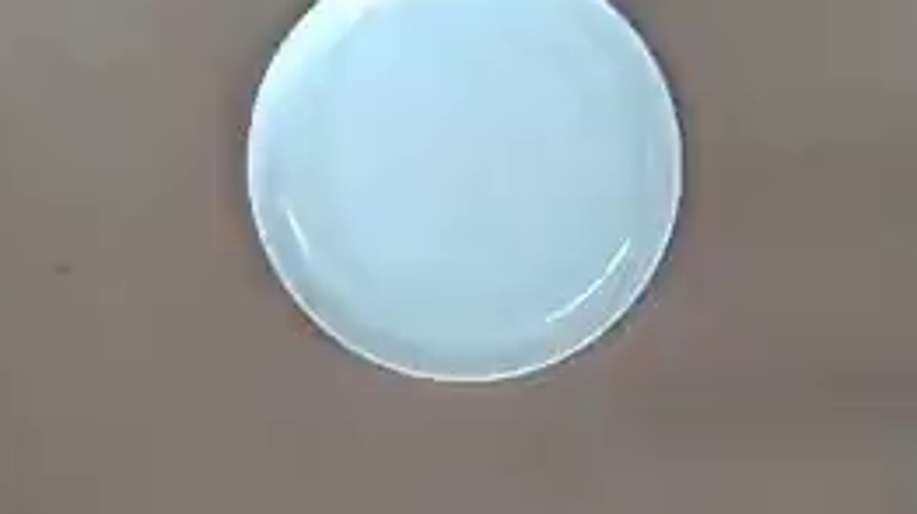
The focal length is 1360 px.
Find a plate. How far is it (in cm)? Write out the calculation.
Pixel: (463, 127)
Opposite edges: (250, 164), (680, 164)
Size in pixels = 680 - 250 = 430 px
Actual size ≈ 18.3 cm
Depth = focal length * actual size / size in pixels = 1360 * 18.3 / 430 = 57.9 cm
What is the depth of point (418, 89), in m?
0.58
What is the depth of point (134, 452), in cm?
63.3
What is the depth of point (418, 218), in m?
0.59
